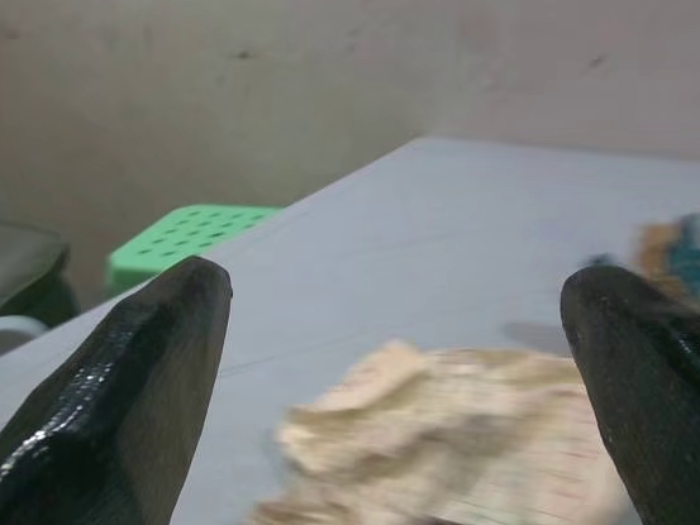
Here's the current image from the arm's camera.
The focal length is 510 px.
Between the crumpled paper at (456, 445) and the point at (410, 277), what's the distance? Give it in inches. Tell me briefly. Close to 7.3 inches.
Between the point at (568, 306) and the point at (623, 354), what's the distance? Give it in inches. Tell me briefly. Close to 0.8 inches.
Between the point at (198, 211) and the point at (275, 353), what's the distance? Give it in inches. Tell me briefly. Close to 25.7 inches.
